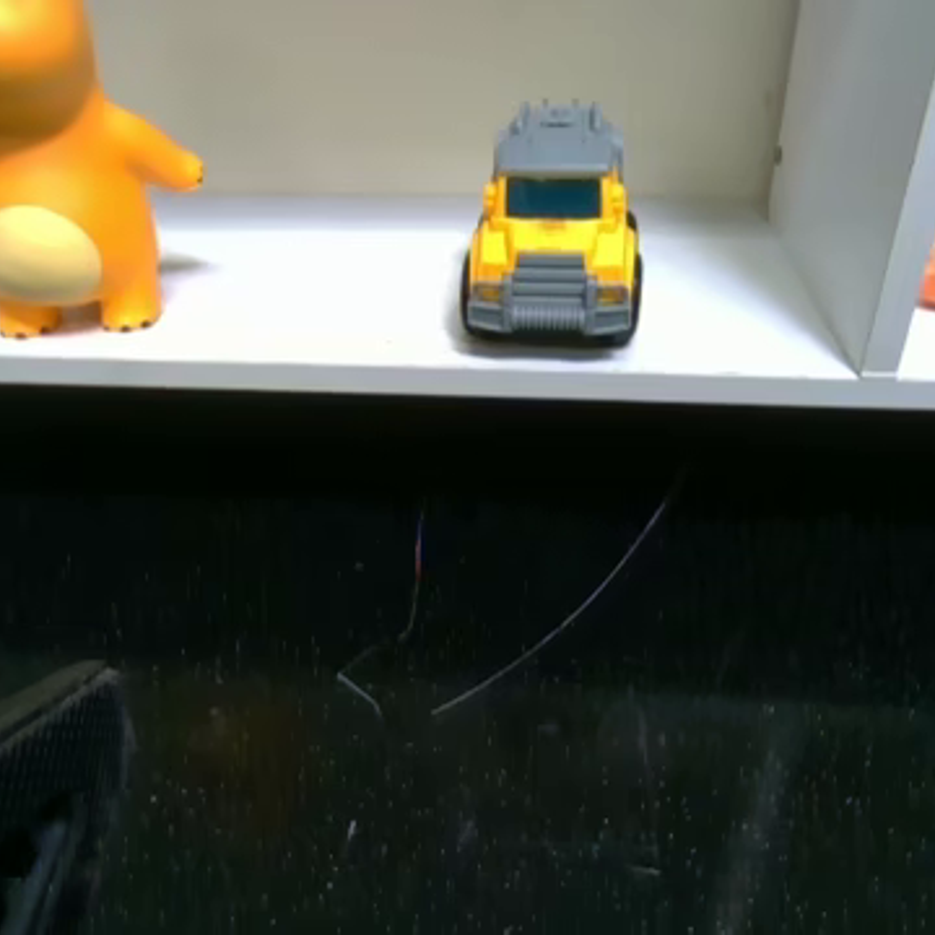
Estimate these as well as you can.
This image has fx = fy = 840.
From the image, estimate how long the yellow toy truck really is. 81mm
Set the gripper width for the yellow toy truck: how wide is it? 55mm
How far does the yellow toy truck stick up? 75mm
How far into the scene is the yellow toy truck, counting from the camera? 279mm
